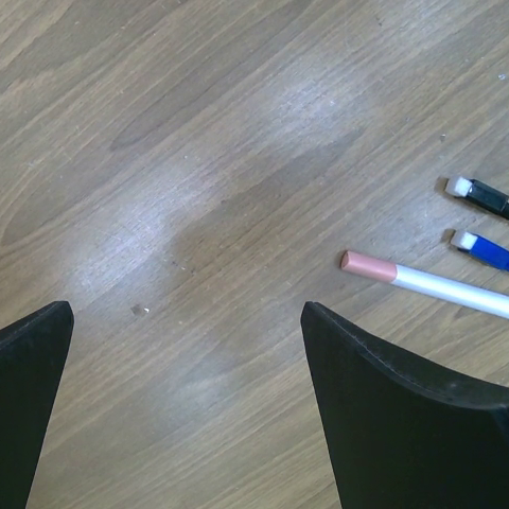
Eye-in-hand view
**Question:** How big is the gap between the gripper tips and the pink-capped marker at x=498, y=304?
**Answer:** ~20.8 centimeters

